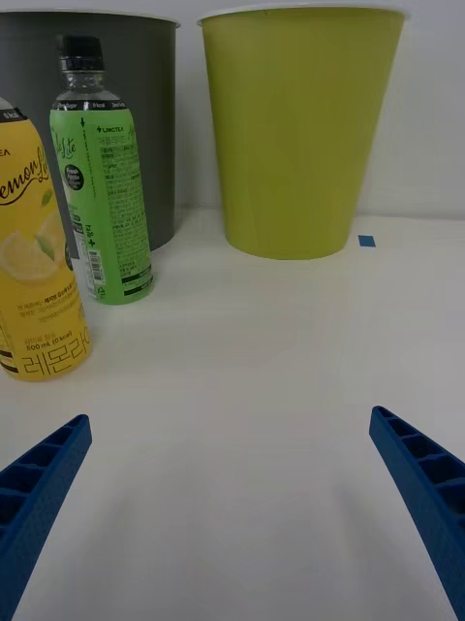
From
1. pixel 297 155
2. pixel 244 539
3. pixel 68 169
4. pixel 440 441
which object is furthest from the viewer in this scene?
pixel 297 155

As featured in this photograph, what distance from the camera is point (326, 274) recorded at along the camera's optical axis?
40.6cm

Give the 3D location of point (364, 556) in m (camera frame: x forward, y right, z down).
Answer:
(0.171, 0.061, 0.111)

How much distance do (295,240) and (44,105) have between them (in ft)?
0.91

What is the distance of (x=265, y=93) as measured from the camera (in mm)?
341

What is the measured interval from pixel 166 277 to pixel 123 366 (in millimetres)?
141

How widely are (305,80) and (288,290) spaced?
0.19 m

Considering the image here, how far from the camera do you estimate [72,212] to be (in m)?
0.31

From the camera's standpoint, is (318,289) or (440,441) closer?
(440,441)

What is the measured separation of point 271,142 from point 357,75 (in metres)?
0.09

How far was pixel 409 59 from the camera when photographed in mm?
460

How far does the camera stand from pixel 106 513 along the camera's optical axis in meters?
0.19

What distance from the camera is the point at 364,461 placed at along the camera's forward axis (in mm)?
212

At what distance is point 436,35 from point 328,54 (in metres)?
0.23

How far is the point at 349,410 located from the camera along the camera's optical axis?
24.5 cm

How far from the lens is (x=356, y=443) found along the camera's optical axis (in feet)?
0.73

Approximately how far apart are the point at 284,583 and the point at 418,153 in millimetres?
535

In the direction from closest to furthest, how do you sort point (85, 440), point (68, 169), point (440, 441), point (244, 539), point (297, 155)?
point (85, 440), point (244, 539), point (440, 441), point (68, 169), point (297, 155)

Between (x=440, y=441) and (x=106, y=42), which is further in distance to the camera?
(x=106, y=42)

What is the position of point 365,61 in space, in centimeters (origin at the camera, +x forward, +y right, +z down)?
(32.7, 11.7, -21.7)

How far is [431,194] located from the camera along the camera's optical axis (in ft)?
1.77

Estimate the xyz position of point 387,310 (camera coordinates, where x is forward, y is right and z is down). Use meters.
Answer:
(0.344, 0.142, 0.000)

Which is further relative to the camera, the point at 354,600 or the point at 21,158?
the point at 21,158
